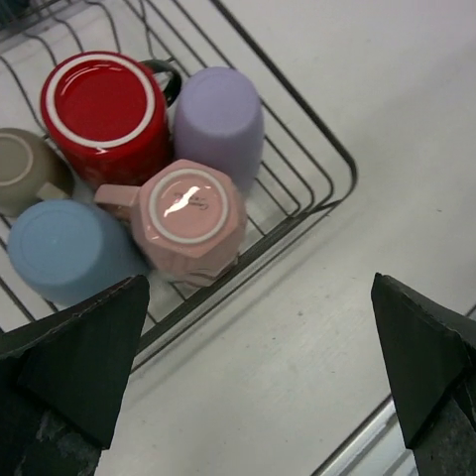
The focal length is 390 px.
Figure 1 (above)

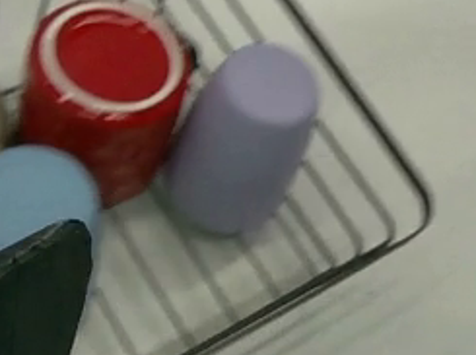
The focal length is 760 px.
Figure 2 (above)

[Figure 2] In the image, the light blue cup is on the left.
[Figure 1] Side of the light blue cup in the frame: left.
